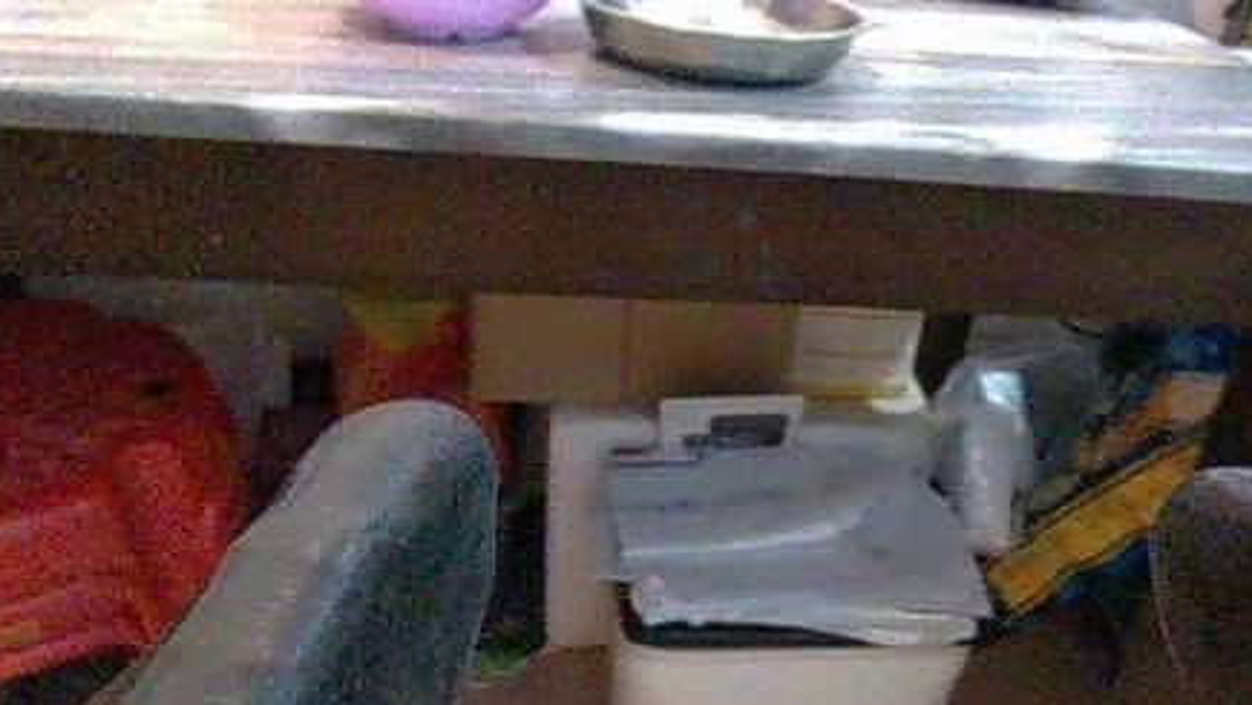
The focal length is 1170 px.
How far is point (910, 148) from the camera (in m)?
0.525
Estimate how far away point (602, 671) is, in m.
1.246
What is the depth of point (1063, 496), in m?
1.143
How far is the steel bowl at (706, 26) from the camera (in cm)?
57.6
